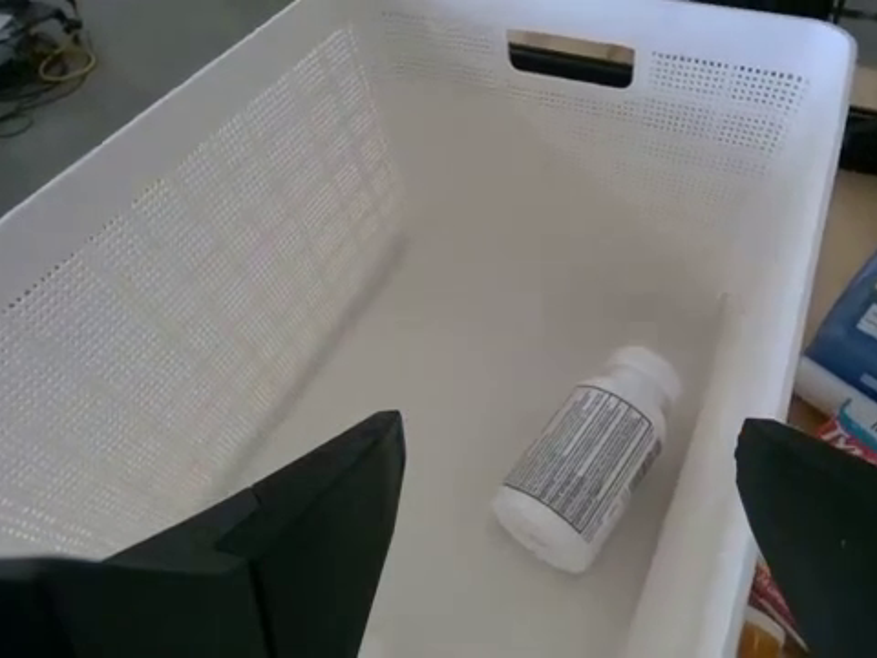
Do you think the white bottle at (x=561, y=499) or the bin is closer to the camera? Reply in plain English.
Depth-wise, of the white bottle at (x=561, y=499) and the bin, the nearer is the white bottle.
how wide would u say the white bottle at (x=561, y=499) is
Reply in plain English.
In reality, the white bottle at (x=561, y=499) is 6 cm wide.
